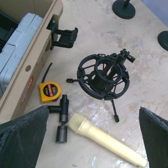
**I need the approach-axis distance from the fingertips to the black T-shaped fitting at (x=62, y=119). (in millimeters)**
Estimated 118 mm.

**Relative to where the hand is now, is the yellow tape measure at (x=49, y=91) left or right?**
Left.

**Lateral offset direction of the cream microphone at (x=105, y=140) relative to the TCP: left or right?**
The answer is right.

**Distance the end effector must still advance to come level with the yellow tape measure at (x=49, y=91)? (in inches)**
Something like 7 in.

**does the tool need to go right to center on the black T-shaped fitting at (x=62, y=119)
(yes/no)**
No.

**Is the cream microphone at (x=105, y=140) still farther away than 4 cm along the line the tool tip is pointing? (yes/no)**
Yes.

